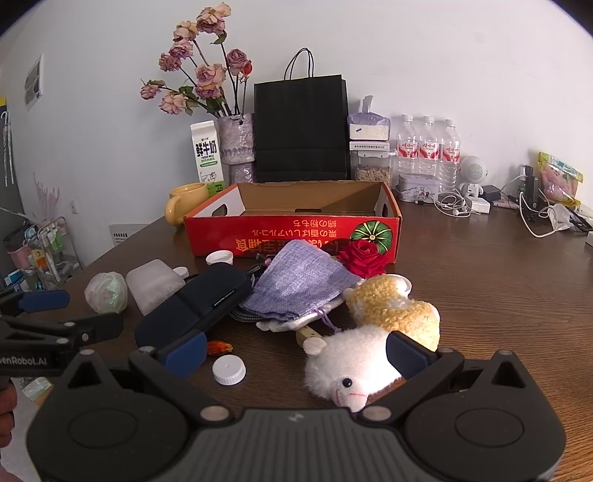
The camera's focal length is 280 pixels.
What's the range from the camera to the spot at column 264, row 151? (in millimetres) approx. 721 millimeters
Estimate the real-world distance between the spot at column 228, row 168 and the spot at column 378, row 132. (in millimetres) approx. 454 millimeters
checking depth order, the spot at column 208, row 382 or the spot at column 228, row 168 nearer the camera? the spot at column 208, row 382
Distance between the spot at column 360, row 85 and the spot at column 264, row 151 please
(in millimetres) approx. 340 millimeters
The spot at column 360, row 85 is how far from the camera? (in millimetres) approx. 643 millimeters
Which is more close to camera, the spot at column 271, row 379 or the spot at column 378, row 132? the spot at column 271, row 379
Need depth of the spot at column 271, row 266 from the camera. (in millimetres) approx. 318 millimeters
